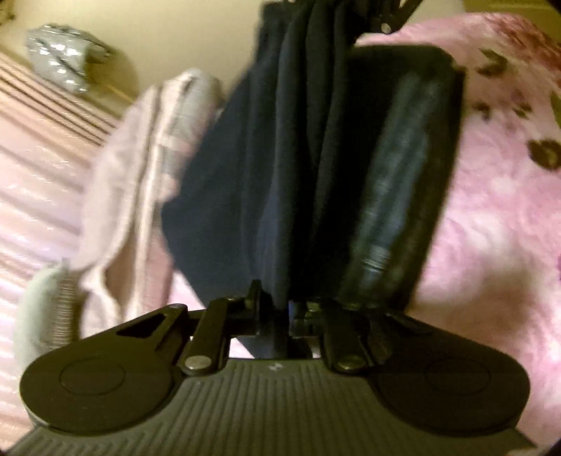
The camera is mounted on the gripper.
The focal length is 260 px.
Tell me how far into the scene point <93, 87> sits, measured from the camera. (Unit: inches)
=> Approximately 53.4 in.
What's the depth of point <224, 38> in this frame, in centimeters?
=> Approximately 120.0 cm.
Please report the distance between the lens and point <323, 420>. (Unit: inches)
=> Approximately 1.6 in.
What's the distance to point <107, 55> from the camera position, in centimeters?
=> Approximately 125.5 cm.
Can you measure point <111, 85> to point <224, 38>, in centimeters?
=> Approximately 104.4 cm.
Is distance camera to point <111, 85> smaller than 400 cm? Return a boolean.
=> True
